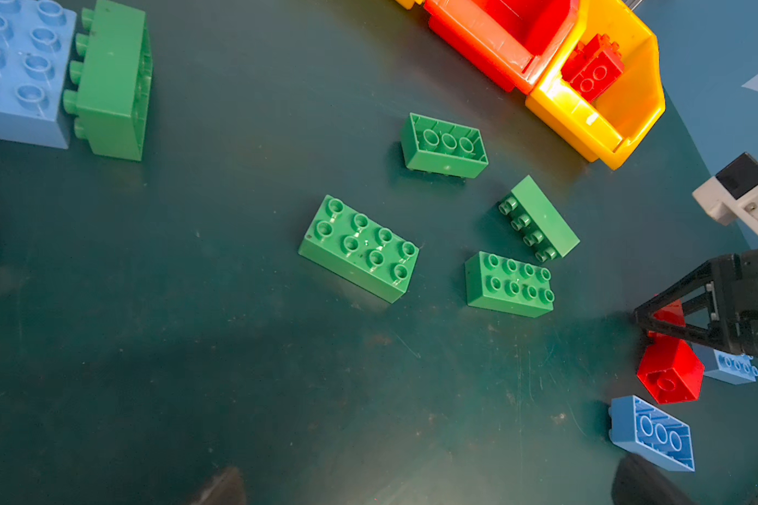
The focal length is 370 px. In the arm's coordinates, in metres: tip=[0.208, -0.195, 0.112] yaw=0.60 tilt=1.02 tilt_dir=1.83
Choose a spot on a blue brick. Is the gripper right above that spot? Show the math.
Blue brick: at (5, 97)
Spot straight below the gripper: (313, 474)
Error right in the picture ≈ -0.151 m
Error up in the picture ≈ 0.134 m
Picture right, in the arm's axes = (cos(yaw), sin(yaw)) = (cos(0.60), sin(0.60)) = (0.825, 0.565)
Picture up, in the arm's axes = (-sin(yaw), cos(yaw)) = (-0.565, 0.825)
Move = error right × picture right + error up × picture up = -0.151 × (0.825, 0.565) + 0.134 × (-0.565, 0.825) = (-0.200, 0.025) m
New position = tip + move = (0.208, -0.195) + (-0.200, 0.025) = (0.008, -0.170) m
Distance to move = √((-0.200)² + 0.025²) = 0.202 m
Lined up (within 0.02 m)? 0.202 ≥ 0.02, so no
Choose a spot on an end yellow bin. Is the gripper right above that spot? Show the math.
End yellow bin: at (606, 127)
Spot straight below the gripper: (313, 474)
Error right in the picture ≈ 0.237 m
Error up in the picture ≈ 0.279 m
Picture right, in the arm's axes = (cos(yaw), sin(yaw)) = (cos(0.60), sin(0.60)) = (0.825, 0.565)
Picture up, in the arm's axes = (-sin(yaw), cos(yaw)) = (-0.565, 0.825)
Move = error right × picture right + error up × picture up = 0.237 × (0.825, 0.565) + 0.279 × (-0.565, 0.825) = (0.038, 0.364) m
New position = tip + move = (0.208, -0.195) + (0.038, 0.364) = (0.246, 0.169) m
Distance to move = √(0.038² + 0.364²) = 0.366 m
Lined up (within 0.02 m)? 0.366 ≥ 0.02, so no
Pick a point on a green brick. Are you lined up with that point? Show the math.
Green brick: at (358, 250)
Spot straight below the gripper: (313, 474)
Error right in the picture ≈ 0.006 m
Error up in the picture ≈ 0.105 m
Picture right, in the arm's axes = (cos(yaw), sin(yaw)) = (cos(0.60), sin(0.60)) = (0.825, 0.565)
Picture up, in the arm's axes = (-sin(yaw), cos(yaw)) = (-0.565, 0.825)
Move = error right × picture right + error up × picture up = 0.006 × (0.825, 0.565) + 0.105 × (-0.565, 0.825) = (-0.054, 0.090) m
New position = tip + move = (0.208, -0.195) + (-0.054, 0.090) = (0.154, -0.105) m
Distance to move = √((-0.054)² + 0.090²) = 0.105 m
Lined up (within 0.02 m)? 0.105 ≥ 0.02, so no
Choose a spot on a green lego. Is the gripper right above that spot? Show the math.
Green lego: at (111, 79)
Spot straight below the gripper: (313, 474)
Error right in the picture ≈ -0.118 m
Error up in the picture ≈ 0.148 m
Picture right, in the arm's axes = (cos(yaw), sin(yaw)) = (cos(0.60), sin(0.60)) = (0.825, 0.565)
Picture up, in the arm's axes = (-sin(yaw), cos(yaw)) = (-0.565, 0.825)
Move = error right × picture right + error up × picture up = -0.118 × (0.825, 0.565) + 0.148 × (-0.565, 0.825) = (-0.181, 0.055) m
New position = tip + move = (0.208, -0.195) + (-0.181, 0.055) = (0.027, -0.140) m
Distance to move = √((-0.181)² + 0.055²) = 0.189 m
Lined up (within 0.02 m)? 0.189 ≥ 0.02, so no
